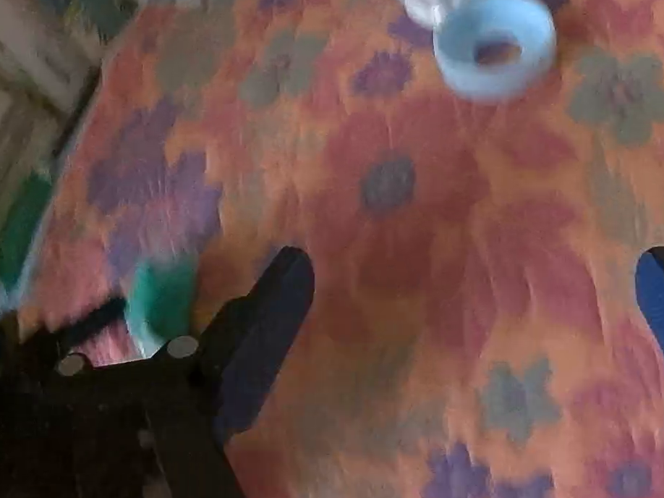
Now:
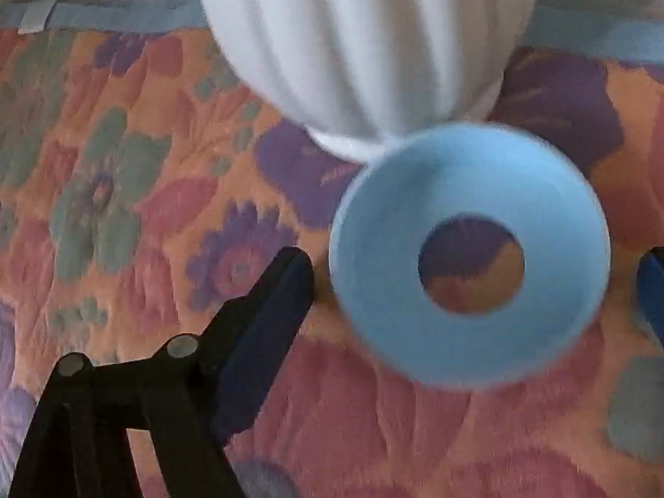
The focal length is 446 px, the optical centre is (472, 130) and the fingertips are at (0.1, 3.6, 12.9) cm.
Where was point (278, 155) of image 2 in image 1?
[398, 28]
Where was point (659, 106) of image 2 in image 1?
out of view
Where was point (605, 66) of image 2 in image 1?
out of view
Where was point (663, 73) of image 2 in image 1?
out of view
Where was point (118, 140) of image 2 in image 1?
[292, 37]
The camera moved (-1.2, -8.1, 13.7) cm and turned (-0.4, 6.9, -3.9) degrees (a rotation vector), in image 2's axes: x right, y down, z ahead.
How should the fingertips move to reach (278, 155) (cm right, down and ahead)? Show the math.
Same point in image 1: (398, 28)
Lens distortion: noticeable, but triangulation still works here
With the camera's turn undone = (398, 28) rotated by (0.4, -6.9, 3.9) degrees = (349, 15)
Disparity in y = 15 − 155 = -140 px
Pixels from centre = 15 − 130 = -115 px
Depth = (focal length × move down − pixels from centre × move ahead) / disparity = (446 × (-8.1) − (-115) × 13.7) / (-140) = (-3612.6 − (-1575.5)) / (-140) = -2037.1 / (-140) = 14.6 cm
Right of the camera ≈ -6.8 cm
Down from the camera ≈ 0.9 cm
Offset = (right, down, depth) − fingertips = (-6.8, 0.9, 14.6) − (0.1, 3.6, 12.9) = (-6.9, -2.7, 1.7) cm
Is that point where the fingertips would close? no
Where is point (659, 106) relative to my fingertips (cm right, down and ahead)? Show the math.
Same point in image 1: out of view, so can't triangulate
Estimated depth ≈ 13.7 cm
Right of the camera ≈ 6.1 cm
Down from the camera ≈ -0.8 cm
Offset = (right, down, depth) − fingertips = (6.1, -0.8, 13.7) − (0.1, 3.6, 12.9) = (6.0, -4.4, 0.8) cm
Is that point where the fingertips would close? no
